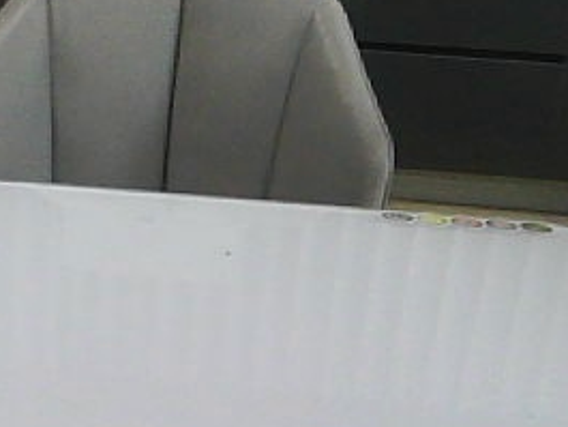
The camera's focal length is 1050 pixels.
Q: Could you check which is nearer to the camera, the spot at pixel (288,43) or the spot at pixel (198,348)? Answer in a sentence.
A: In the depth comparison of the spot at pixel (288,43) and the spot at pixel (198,348), the closer one is the spot at pixel (198,348).
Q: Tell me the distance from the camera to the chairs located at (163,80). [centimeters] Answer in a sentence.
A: Measured from the camera, the chairs located at (163,80) are 116.2cm away.
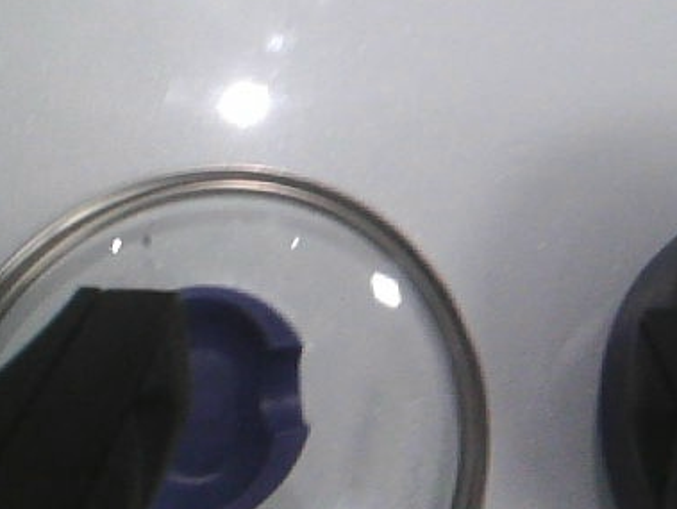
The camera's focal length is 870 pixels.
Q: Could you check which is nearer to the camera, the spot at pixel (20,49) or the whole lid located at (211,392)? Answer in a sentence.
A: In the depth comparison of the spot at pixel (20,49) and the whole lid located at (211,392), the closer one is the whole lid located at (211,392).
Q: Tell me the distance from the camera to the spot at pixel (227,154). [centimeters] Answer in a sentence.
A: Measured from the camera, the spot at pixel (227,154) is 32.5cm away.
